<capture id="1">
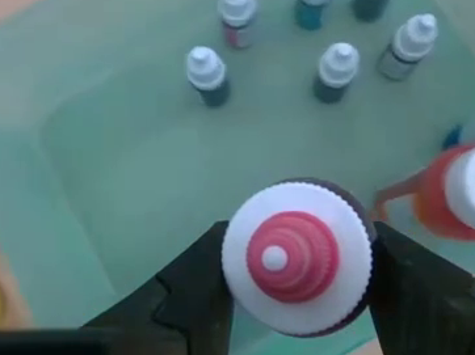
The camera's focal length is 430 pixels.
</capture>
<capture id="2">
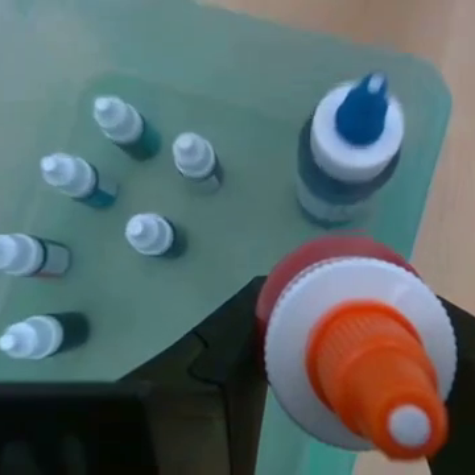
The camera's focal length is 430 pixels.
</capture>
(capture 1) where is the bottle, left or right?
right
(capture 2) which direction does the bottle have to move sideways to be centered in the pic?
right
